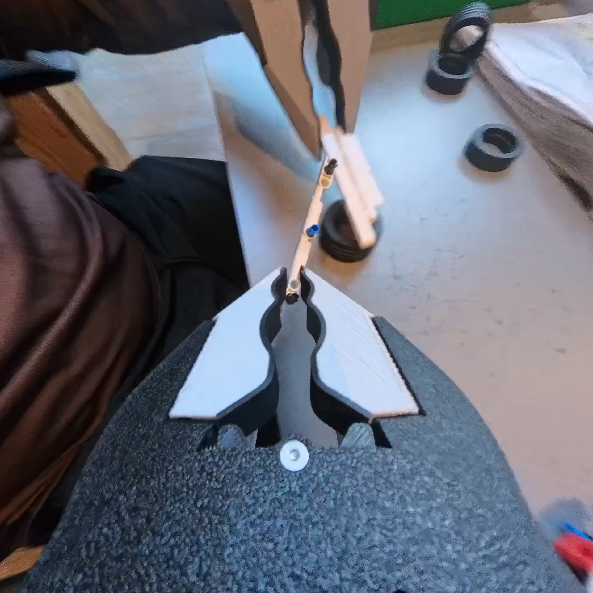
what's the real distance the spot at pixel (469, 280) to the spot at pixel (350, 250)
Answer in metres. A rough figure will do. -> 0.09 metres
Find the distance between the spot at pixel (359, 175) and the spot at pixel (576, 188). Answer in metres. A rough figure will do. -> 0.20 metres
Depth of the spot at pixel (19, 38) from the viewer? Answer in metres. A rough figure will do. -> 0.23 metres
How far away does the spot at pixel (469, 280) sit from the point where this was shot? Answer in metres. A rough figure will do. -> 0.18 metres
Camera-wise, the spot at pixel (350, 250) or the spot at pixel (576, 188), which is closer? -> the spot at pixel (350, 250)
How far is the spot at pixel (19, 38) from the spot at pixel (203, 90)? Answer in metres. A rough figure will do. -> 1.38 metres
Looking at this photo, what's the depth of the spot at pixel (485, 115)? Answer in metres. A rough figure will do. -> 0.24 metres
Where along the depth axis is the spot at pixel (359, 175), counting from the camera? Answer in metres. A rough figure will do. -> 0.16 metres
